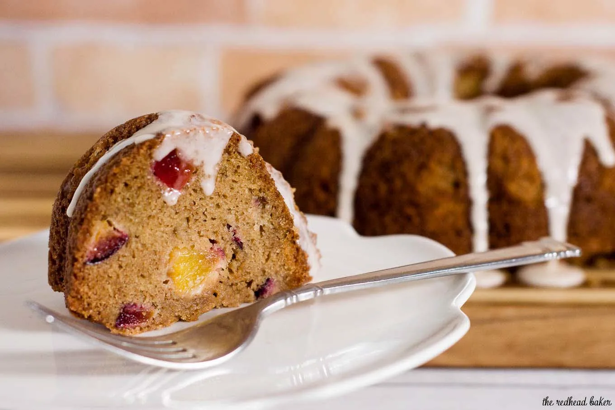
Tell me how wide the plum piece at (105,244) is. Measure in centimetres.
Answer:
Best guess: 0.9 cm.
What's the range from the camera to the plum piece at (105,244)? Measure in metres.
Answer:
Approximately 0.308 m.
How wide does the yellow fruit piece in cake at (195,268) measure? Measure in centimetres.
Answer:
My estimate is 1.5 cm.
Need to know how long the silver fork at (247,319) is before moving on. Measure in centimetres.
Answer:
Estimated 16.5 cm.
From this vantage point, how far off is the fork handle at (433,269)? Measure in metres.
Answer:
The fork handle at (433,269) sits about 0.322 m away.
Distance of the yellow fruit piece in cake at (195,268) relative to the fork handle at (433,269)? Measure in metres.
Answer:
About 0.080 m, straight-line.
